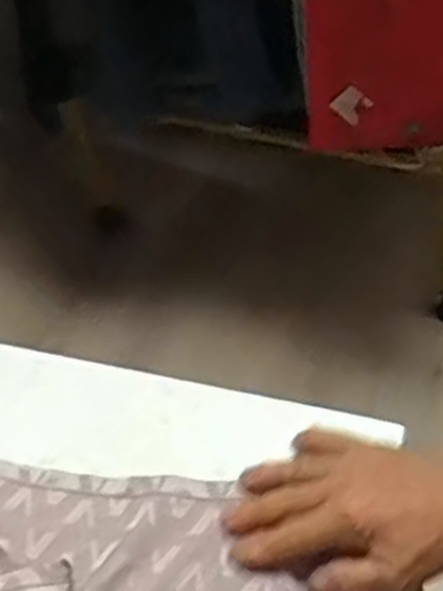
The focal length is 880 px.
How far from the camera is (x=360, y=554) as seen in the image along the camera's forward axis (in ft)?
1.71

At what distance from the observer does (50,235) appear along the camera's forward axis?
1423mm

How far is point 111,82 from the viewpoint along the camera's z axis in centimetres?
118.2

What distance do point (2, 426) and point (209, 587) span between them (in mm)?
206

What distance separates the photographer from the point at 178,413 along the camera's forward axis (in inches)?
25.62

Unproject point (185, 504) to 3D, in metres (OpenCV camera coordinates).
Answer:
(-0.024, 0.138, 0.589)

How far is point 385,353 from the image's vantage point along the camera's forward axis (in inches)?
49.84

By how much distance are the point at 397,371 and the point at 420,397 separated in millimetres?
47

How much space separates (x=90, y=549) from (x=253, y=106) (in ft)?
2.29

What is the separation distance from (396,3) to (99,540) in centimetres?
65.7

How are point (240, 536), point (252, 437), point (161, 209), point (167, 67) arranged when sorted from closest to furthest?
point (240, 536) < point (252, 437) < point (167, 67) < point (161, 209)

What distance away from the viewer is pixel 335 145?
111.8cm

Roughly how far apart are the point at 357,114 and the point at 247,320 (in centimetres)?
43.0

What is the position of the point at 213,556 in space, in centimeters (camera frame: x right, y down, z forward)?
(-0.5, 16.5, 56.4)

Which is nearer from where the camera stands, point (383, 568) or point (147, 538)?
point (383, 568)

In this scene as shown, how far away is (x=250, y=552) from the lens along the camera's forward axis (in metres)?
0.55

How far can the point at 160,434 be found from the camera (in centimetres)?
65.1

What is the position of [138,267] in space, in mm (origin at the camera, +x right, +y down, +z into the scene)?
(-131, -44, 1394)

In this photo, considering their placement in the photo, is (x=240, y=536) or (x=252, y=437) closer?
(x=240, y=536)

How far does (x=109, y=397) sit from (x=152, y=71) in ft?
2.02

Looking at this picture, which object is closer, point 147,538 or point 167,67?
point 147,538

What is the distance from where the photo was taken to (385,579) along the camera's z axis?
50.8 cm

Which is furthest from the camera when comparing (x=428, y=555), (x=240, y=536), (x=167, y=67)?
(x=167, y=67)
